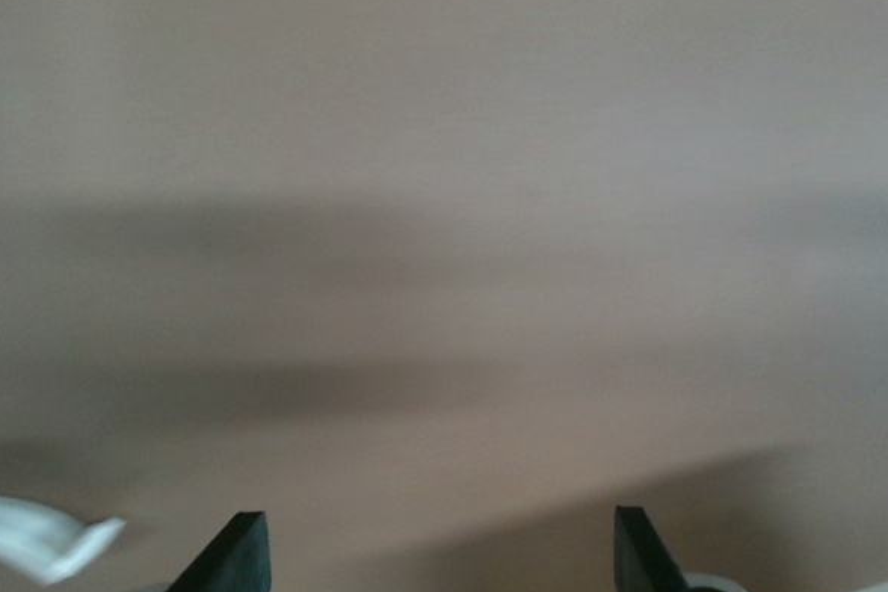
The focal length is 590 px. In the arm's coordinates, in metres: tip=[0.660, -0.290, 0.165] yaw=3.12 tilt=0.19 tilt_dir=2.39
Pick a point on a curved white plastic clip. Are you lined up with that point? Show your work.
Curved white plastic clip: at (40, 541)
Where the gripper would land: (418, 343)
Offset right in the image ≈ -0.209 m
Offset up in the image ≈ -0.095 m
Image right, in the arm's axes = (cos(yaw), sin(yaw)) = (cos(3.12), sin(3.12)) = (-1.000, 0.022)
Image up, in the arm's axes = (-sin(yaw), cos(yaw)) = (-0.022, -1.000)
Move = offset right · image right + offset up · image up = -0.209 · (-1.000, 0.022) + (-0.095) · (-0.022, -1.000) = (0.211, 0.090) m
Goal = tip + move = (0.660, -0.290) + (0.211, 0.090) = (0.871, -0.200) m
Length of the move = √(0.211² + 0.090²) = 0.229 m
Lined up (within 0.02 m)? 0.229 ≥ 0.02, so no
